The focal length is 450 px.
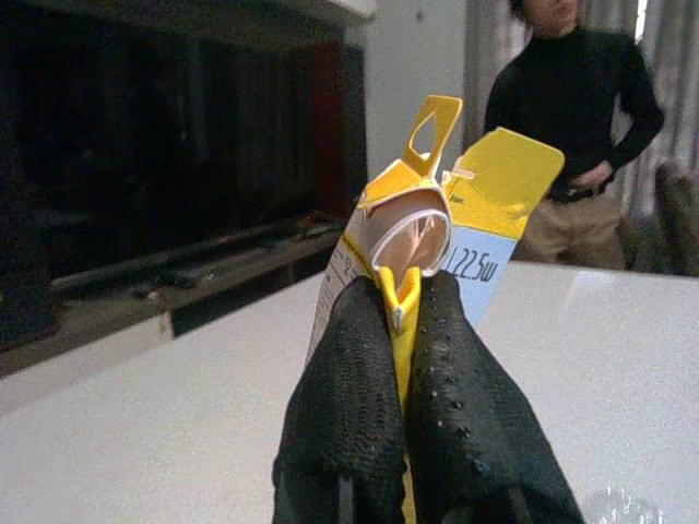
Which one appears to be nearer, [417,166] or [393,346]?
[393,346]

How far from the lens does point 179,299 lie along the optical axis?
3.874 feet

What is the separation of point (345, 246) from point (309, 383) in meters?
0.06

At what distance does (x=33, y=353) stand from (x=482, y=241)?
105.5cm

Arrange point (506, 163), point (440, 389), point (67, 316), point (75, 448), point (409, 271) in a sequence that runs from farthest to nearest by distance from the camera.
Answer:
1. point (67, 316)
2. point (75, 448)
3. point (506, 163)
4. point (409, 271)
5. point (440, 389)

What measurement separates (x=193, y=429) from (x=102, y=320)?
2.318ft

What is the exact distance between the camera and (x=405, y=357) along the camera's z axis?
7.6 cm

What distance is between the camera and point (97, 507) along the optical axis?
35.9 cm

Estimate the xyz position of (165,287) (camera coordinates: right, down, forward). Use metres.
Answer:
(-0.511, 0.070, 1.222)

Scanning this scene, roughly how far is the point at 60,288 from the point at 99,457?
32.68 inches

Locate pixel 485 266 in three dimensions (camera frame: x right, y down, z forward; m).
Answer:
(0.042, 0.001, 0.140)

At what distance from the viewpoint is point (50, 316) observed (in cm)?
95.5

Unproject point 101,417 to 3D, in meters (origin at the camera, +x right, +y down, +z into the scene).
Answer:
(-0.276, 0.171, 0.489)

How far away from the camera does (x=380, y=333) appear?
0.07m

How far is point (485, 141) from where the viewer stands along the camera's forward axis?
0.12m

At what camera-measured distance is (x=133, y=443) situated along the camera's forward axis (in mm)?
438

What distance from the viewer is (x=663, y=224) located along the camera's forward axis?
1126 mm

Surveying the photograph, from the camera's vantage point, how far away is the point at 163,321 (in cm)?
114.5

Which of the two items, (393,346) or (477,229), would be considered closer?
(393,346)

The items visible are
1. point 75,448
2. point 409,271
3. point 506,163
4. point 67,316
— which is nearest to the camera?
point 409,271

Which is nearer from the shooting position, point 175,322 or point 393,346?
point 393,346

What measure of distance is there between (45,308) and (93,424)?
602 millimetres

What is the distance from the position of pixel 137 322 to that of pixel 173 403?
66.2cm
